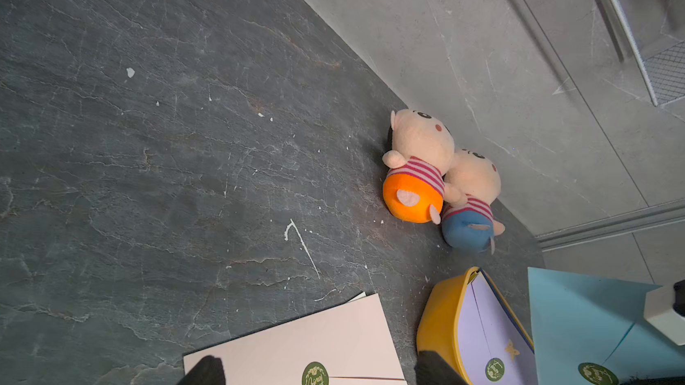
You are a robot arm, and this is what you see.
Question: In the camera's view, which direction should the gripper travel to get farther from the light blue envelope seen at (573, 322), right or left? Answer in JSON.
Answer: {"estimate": "left"}

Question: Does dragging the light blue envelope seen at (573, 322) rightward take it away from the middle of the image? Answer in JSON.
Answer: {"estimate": "yes"}

